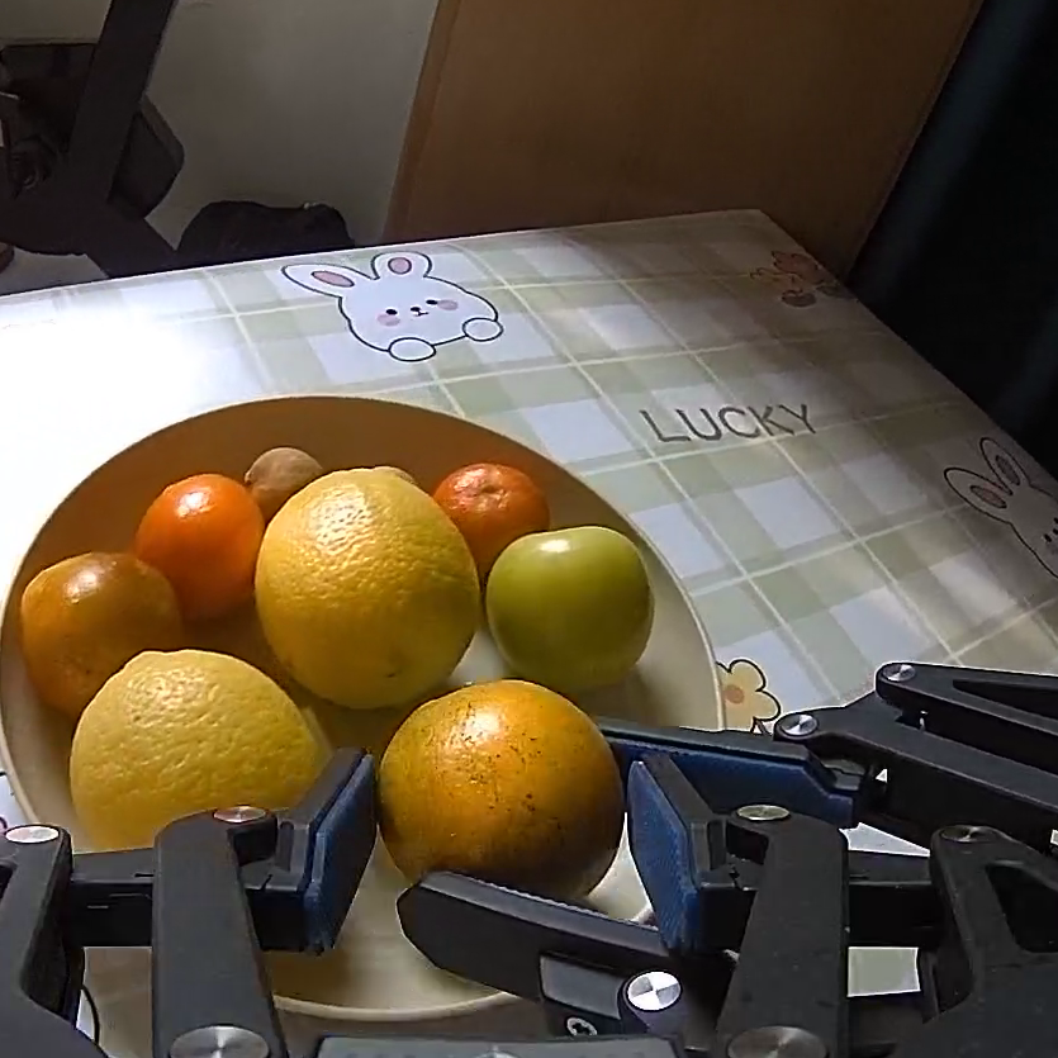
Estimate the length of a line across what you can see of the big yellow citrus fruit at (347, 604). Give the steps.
True size ≈ 5.3 cm
Endpoints: (278, 658), (452, 523)
Size in pixels = √((452 - 278)² + (658 - 523)²) = 220 px
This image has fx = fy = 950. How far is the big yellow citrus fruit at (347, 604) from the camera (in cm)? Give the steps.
Distance from the camera = focal length · true size / size in pixels = 950 · 5.3 / 220 = 22.9 cm
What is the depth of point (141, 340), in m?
0.34
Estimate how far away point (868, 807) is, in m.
0.16
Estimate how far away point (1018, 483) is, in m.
0.42
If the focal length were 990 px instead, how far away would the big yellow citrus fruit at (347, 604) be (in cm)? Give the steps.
Distance from the camera = focal length · true size / size in pixels = 990 · 5.3 / 220 = 23.9 cm
